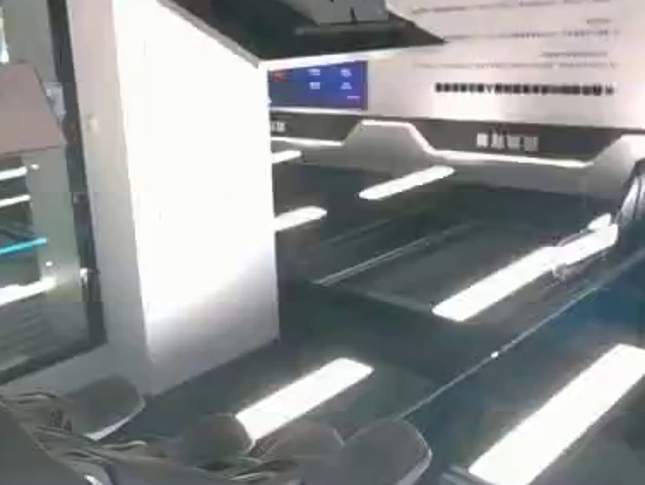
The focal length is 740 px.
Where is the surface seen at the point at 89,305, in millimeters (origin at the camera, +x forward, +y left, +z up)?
(3629, 1181, -322)

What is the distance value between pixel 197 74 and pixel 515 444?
2031 millimetres

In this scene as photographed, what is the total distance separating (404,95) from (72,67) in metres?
4.42

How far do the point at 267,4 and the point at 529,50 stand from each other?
18.429ft

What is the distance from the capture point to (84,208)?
3529 millimetres

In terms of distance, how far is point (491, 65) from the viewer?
6.71 m

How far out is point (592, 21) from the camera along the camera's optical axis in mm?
6106

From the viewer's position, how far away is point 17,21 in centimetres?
343.9

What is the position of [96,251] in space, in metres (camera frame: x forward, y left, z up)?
(3.574, 1.127, -0.043)

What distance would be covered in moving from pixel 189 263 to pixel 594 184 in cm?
385.9

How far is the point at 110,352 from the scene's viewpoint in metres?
3.68

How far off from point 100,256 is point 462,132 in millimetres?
4305

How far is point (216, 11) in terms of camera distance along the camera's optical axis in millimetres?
1241

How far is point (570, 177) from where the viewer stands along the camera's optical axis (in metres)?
6.21

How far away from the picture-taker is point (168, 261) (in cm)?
340.5

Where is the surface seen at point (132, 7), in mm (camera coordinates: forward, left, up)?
(3064, 807, 993)

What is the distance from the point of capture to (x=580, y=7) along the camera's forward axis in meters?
6.14

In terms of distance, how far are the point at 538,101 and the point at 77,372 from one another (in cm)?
459.5
